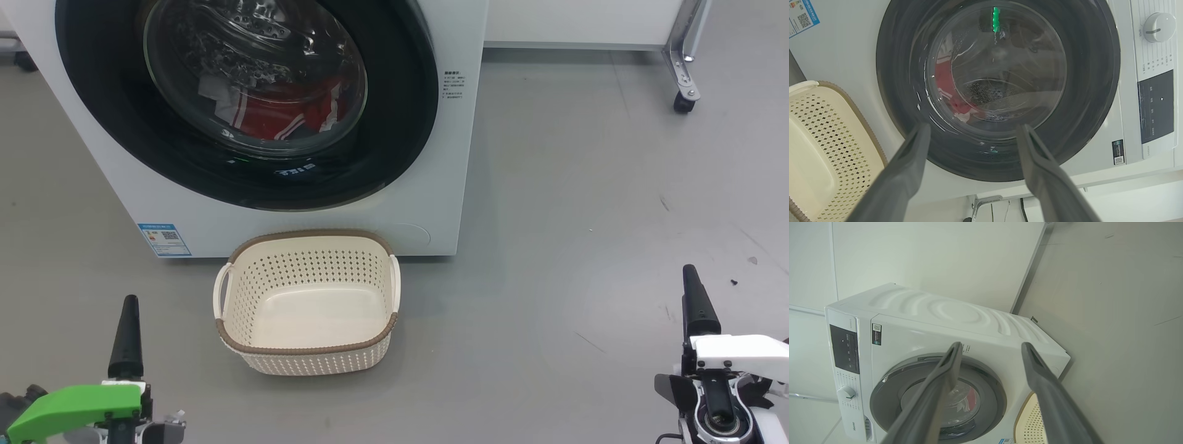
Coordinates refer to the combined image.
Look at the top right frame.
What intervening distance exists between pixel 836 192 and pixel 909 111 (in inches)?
10.27

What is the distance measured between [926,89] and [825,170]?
0.294 metres

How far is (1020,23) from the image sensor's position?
40.8 centimetres

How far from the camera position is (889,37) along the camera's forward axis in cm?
37.0

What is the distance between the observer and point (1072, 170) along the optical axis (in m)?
0.479

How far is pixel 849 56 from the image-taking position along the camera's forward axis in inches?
16.08

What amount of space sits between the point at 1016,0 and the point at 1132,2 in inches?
7.46

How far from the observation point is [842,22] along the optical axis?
38.6 cm

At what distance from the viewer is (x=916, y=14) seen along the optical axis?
0.374m

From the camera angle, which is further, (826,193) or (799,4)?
(826,193)

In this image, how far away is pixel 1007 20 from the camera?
40.7cm

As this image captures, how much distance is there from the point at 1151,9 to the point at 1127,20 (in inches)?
1.69

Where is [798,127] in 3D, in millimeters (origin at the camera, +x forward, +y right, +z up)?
(416, -381, -33)

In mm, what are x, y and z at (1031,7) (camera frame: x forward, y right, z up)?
(386, 80, 184)

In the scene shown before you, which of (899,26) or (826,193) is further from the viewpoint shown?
(826,193)

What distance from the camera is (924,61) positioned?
43.3 cm

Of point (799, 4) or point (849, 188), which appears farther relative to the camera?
point (849, 188)

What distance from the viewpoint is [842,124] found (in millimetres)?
436

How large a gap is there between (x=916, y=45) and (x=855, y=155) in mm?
280

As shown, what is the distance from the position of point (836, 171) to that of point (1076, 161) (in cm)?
53.0

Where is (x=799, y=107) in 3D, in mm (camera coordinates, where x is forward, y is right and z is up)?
(385, -352, 6)
